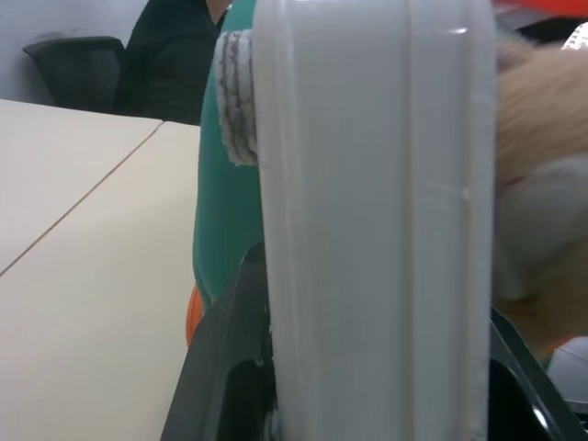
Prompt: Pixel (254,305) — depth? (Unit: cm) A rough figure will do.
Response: Estimated at 7 cm.

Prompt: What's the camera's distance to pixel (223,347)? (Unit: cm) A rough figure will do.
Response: Roughly 6 cm.

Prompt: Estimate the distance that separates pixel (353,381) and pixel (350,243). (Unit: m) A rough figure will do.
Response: Roughly 0.02 m.

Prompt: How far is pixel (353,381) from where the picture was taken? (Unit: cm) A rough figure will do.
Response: Roughly 6 cm.

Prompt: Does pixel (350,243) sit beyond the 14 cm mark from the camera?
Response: no

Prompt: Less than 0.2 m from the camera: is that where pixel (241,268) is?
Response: yes

